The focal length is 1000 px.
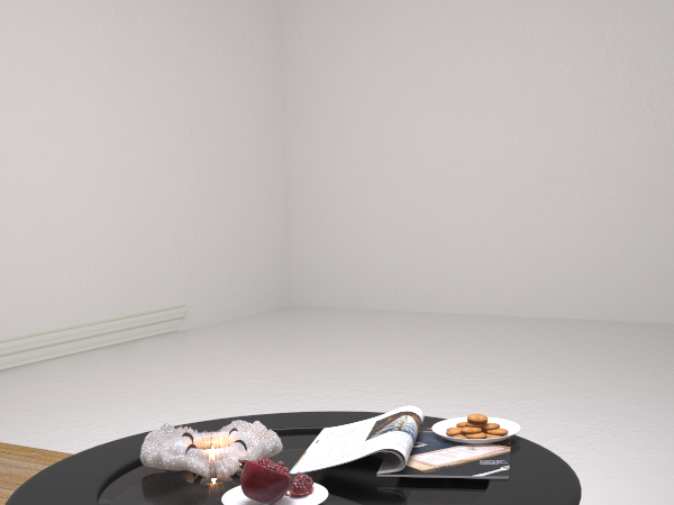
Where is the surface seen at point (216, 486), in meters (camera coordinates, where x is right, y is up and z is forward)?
(-0.20, -0.39, 1.69)

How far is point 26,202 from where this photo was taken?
5.35 m

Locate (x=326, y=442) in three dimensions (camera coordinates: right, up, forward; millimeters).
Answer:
(-20, -357, 1879)

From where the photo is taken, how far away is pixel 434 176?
679 cm

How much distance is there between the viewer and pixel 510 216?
6.52 meters

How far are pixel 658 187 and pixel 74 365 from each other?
3.55 meters

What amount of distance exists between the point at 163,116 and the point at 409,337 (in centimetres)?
207

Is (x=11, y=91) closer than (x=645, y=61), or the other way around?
(x=11, y=91)

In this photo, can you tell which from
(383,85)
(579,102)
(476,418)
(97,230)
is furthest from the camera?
(383,85)

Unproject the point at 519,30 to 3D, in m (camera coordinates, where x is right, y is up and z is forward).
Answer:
(1.18, 1.44, 6.38)

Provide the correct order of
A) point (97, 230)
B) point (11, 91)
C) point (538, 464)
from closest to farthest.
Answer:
point (538, 464) < point (11, 91) < point (97, 230)

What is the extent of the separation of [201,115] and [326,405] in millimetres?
2963

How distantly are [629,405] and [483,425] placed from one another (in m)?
2.32

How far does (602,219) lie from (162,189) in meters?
2.77

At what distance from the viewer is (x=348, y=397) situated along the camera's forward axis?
433 cm

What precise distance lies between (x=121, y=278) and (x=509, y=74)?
279cm

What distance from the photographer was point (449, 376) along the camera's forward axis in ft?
15.4

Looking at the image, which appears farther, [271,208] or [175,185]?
[271,208]

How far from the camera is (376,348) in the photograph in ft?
18.1

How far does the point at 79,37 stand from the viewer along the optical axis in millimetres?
5642

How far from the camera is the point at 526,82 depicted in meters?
6.39

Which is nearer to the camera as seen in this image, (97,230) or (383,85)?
(97,230)

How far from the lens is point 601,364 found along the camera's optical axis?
4.86 metres
